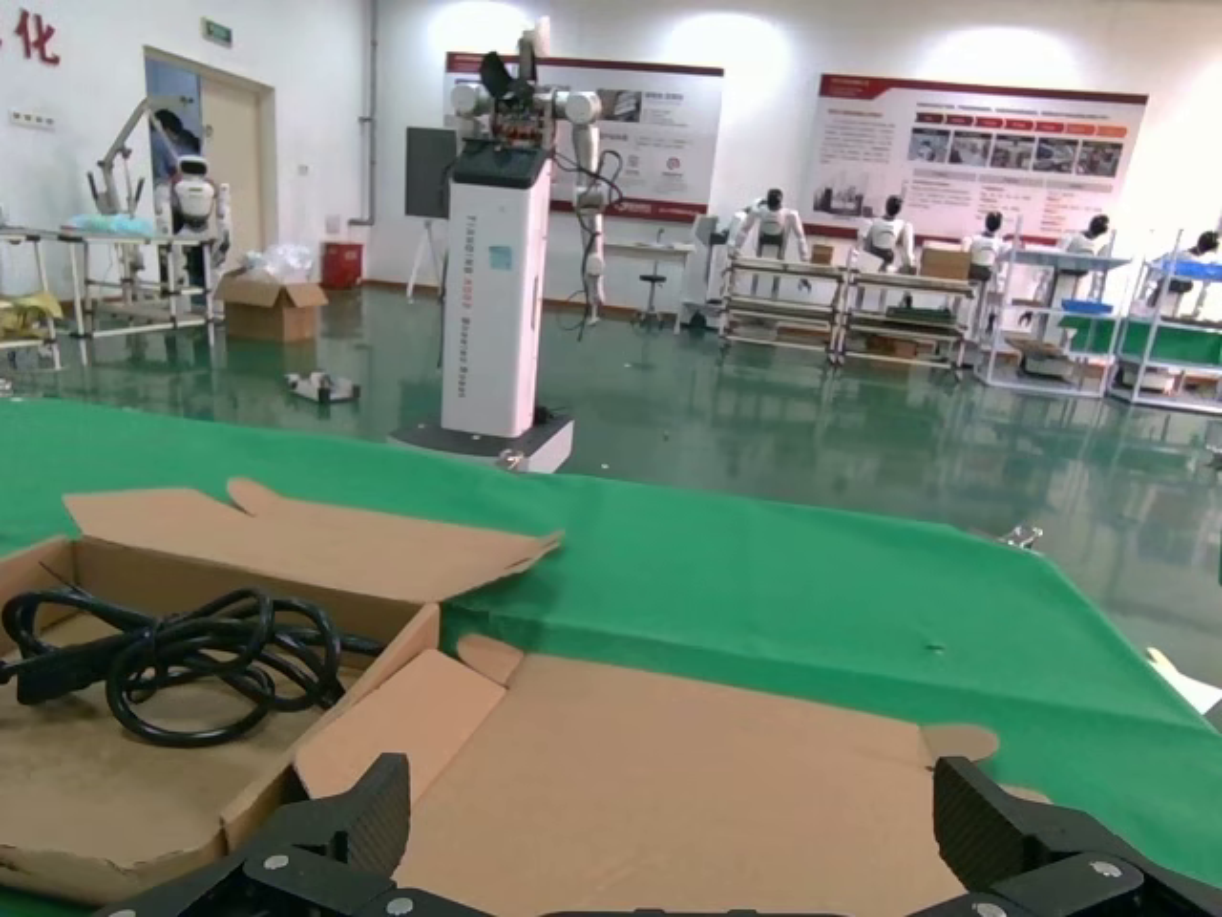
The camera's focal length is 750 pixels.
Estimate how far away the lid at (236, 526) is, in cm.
53.1
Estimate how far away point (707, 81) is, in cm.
604.2
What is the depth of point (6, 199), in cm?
443.3
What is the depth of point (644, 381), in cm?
486.0
